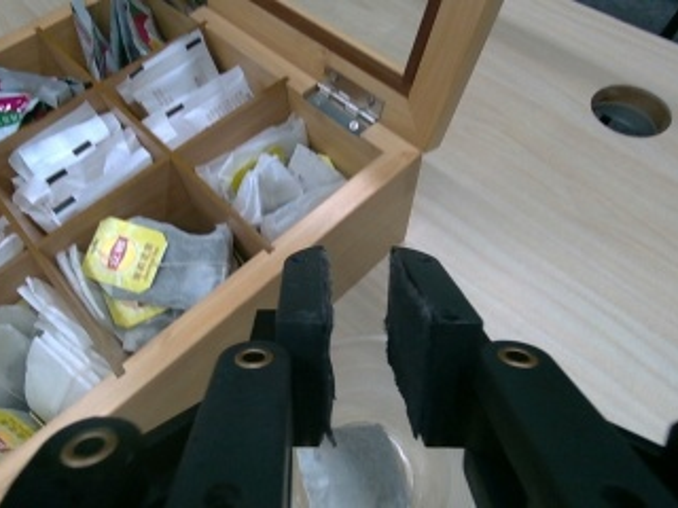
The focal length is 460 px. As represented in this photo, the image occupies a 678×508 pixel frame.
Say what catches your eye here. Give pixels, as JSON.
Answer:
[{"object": "tea bag", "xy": [348, 475]}]

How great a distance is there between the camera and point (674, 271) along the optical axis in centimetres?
25.8

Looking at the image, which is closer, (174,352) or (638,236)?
(174,352)

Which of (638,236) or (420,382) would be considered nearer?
(420,382)

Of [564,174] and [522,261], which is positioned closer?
[522,261]

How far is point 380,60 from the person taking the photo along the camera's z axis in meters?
0.210

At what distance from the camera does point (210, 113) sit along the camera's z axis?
24.1 centimetres

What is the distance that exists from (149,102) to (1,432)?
17.3cm

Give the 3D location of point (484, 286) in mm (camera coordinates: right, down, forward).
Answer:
(79, 18, 254)

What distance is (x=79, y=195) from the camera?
19.3cm

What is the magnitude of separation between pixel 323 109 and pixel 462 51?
0.239 feet

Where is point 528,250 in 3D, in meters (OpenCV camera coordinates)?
(0.107, -0.002, 0.265)

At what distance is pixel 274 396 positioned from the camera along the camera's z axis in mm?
62

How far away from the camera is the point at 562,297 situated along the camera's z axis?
251 mm

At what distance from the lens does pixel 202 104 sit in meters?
0.238

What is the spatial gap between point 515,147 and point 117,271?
0.249 metres

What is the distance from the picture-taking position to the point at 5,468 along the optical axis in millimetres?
141
